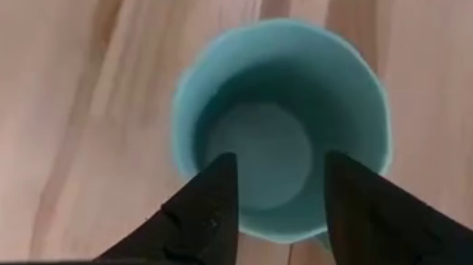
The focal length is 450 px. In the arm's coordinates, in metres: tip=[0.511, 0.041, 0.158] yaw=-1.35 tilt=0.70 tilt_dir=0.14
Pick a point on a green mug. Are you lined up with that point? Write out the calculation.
Green mug: pixel (282, 99)
Spot straight below the gripper: (243, 217)
Offset right in the image: about 0.022 m
Offset up in the image: about 0.067 m
Image right, in the arm's axes = (cos(yaw), sin(yaw)) = (cos(-1.35), sin(-1.35)) = (0.219, -0.976)
Image up, in the arm's axes = (-sin(yaw), cos(yaw)) = (0.976, 0.219)
Move = offset right * image right + offset up * image up = 0.022 * (0.219, -0.976) + 0.067 * (0.976, 0.219) = (0.070, -0.007) m
Target = tip + move = (0.511, 0.041) + (0.070, -0.007) = (0.581, 0.034) m
Length of the move = sqrt(0.070^2 + (-0.007)^2) = 0.070 m
Lined up (within 0.02 m)? 0.070 >= 0.02, so no
